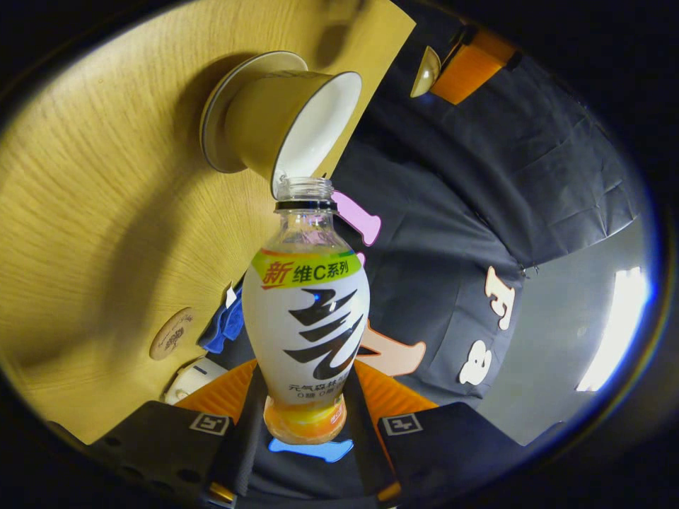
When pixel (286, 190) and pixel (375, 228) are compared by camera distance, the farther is pixel (375, 228).
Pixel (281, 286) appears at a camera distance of 81 millimetres.
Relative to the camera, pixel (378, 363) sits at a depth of 719 millimetres.
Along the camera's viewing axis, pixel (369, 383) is 103 millimetres out.
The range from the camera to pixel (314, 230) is 97 millimetres.
